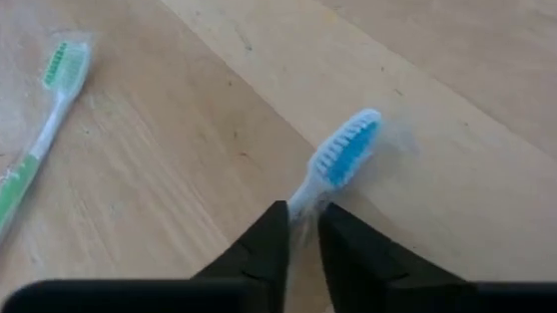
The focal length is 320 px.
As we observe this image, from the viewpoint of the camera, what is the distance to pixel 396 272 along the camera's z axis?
0.061 metres

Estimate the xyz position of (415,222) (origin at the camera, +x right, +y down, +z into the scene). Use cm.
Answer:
(4.3, 2.1, 10.3)

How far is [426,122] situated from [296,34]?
64 mm

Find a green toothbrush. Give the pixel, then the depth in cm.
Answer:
(19,171), 16.2 cm

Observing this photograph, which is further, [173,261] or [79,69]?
[79,69]

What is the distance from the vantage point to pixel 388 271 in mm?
62

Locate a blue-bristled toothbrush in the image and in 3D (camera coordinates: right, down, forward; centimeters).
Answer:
(343, 156), at (2.1, 0.0, 10.3)

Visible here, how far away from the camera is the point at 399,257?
6.7 cm

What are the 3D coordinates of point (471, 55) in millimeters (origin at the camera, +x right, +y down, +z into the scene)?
(66, -35, 112)

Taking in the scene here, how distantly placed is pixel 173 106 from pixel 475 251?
13.0 cm

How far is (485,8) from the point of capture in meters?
0.115

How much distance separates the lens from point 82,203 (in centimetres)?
15.0

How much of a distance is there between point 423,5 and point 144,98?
0.419 ft

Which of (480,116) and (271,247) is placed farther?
(480,116)

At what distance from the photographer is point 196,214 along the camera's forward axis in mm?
129

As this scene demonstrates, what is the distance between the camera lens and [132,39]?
0.171m

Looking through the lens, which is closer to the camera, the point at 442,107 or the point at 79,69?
the point at 442,107

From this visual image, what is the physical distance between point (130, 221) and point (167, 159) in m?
0.031

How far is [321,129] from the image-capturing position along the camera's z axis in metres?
0.122
